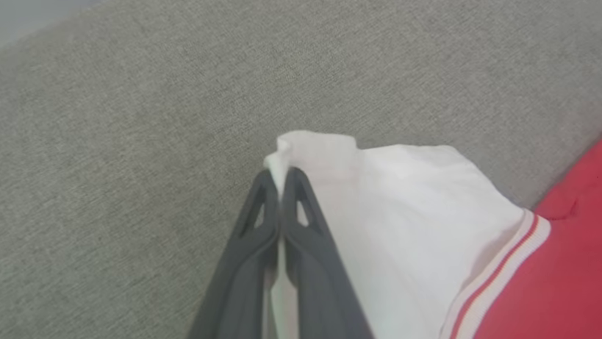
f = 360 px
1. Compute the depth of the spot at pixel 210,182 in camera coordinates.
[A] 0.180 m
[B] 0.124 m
A
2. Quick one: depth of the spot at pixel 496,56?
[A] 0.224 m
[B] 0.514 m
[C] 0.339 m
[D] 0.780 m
A
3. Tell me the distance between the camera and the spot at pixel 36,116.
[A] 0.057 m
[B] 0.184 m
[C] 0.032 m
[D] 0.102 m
B
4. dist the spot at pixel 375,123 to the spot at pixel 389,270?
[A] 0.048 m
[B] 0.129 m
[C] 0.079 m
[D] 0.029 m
C
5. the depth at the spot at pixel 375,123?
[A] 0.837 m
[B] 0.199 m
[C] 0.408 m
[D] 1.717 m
B
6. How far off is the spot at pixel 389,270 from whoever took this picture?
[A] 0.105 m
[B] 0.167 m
B
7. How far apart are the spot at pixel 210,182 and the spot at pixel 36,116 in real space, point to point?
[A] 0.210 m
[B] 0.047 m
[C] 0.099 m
C
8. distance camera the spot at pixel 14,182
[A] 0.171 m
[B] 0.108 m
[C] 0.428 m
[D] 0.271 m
A
